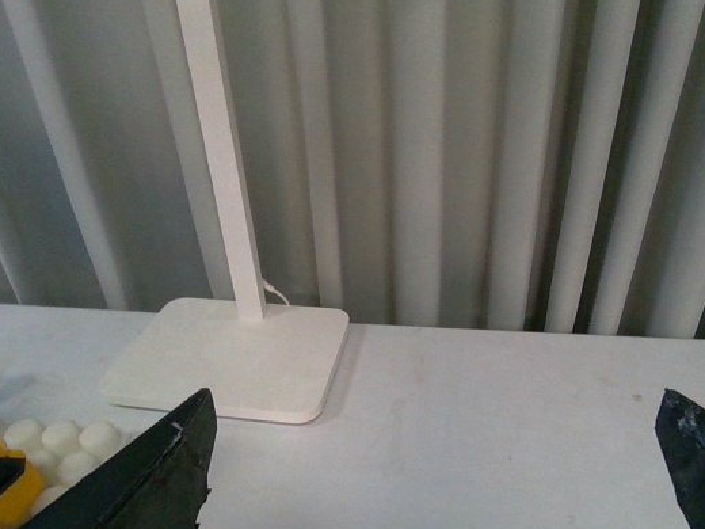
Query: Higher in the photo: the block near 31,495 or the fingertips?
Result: The fingertips
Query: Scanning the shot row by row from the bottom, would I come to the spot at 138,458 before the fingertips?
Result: Yes
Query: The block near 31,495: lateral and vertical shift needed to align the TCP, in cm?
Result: Left: 24.1 cm and down: 23.2 cm
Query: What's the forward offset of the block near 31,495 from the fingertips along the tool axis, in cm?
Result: 16.0 cm
